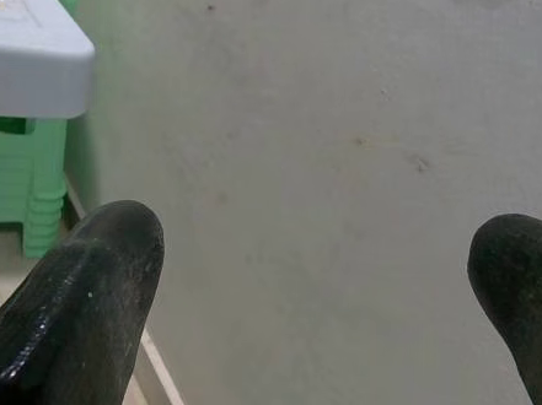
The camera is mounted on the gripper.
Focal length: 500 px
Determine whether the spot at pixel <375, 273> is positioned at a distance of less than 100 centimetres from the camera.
Yep
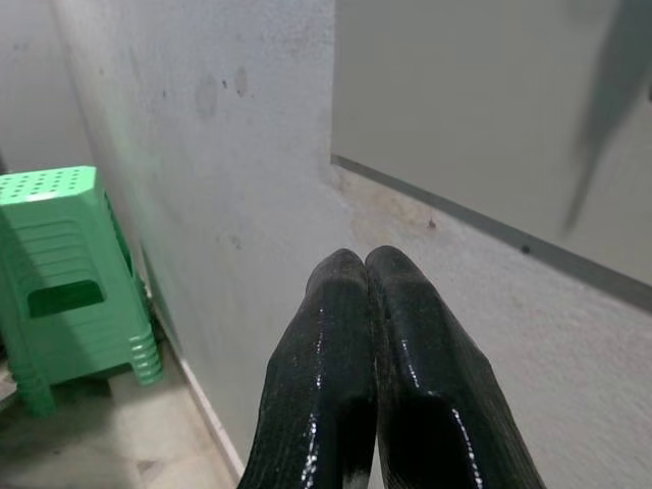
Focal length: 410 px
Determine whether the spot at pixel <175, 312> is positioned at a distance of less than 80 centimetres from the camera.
Nope
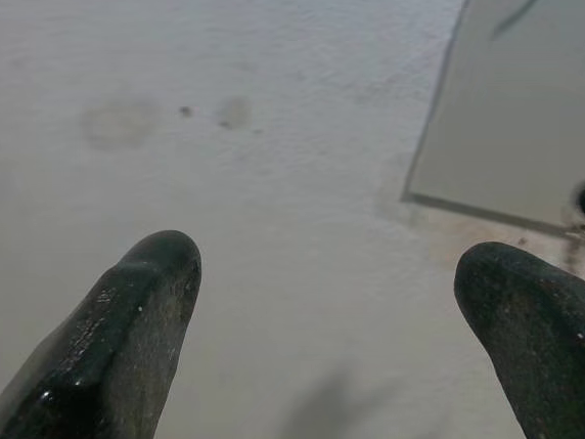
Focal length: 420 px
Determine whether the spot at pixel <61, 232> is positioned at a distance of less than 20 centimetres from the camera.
Nope
